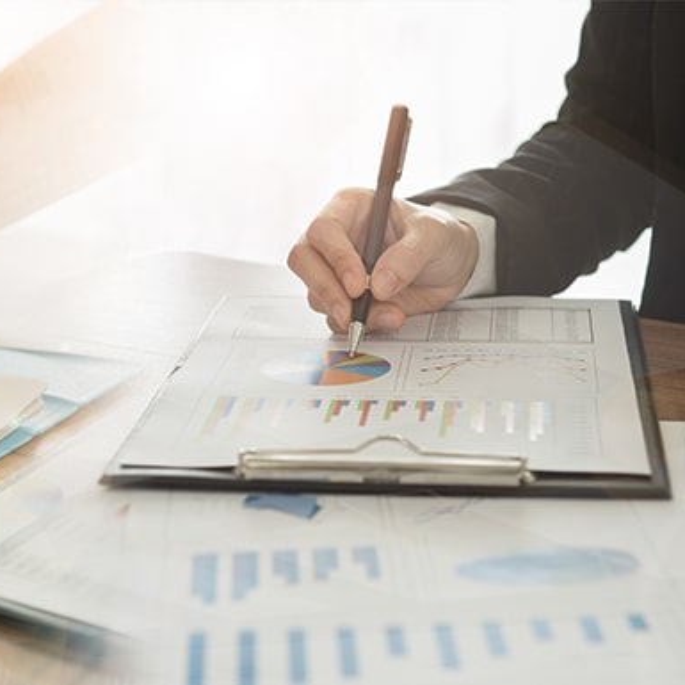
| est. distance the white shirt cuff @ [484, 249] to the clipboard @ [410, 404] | 0.214 meters. |
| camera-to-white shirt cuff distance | 1.000 meters. |
